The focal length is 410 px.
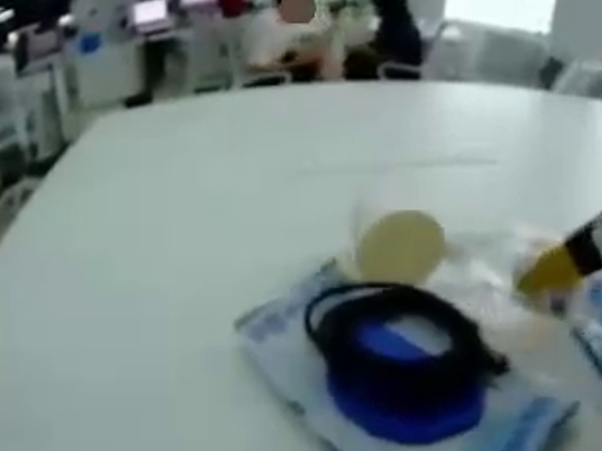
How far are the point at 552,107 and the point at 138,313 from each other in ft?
3.630

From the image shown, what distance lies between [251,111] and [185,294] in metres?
0.577

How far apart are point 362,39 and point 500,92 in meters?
1.725

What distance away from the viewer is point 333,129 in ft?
2.324

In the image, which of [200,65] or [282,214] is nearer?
[282,214]

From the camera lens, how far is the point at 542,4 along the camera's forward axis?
2573 millimetres

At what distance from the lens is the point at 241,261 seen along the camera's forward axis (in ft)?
1.244

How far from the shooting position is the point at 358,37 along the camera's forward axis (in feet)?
8.492

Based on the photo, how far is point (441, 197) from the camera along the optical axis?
470 millimetres

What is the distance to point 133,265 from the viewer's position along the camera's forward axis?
0.391 metres

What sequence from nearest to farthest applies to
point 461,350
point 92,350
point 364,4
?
1. point 461,350
2. point 92,350
3. point 364,4

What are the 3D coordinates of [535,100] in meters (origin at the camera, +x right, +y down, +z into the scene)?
(0.649, -0.396, 1.032)

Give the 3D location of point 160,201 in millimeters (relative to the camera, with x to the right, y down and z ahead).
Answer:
(-181, -35, 506)

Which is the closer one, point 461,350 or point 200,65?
point 461,350

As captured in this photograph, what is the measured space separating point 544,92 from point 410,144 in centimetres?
88.4

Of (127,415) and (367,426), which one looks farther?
(127,415)

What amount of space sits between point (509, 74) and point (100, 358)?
2.644 meters

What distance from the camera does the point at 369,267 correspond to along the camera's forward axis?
31.2cm

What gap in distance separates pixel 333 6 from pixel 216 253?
349.2 cm

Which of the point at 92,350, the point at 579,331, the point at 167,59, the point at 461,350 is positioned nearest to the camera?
the point at 461,350

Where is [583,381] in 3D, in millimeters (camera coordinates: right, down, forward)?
(192, 107, 221)

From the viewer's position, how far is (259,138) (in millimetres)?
677

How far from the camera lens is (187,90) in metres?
2.973
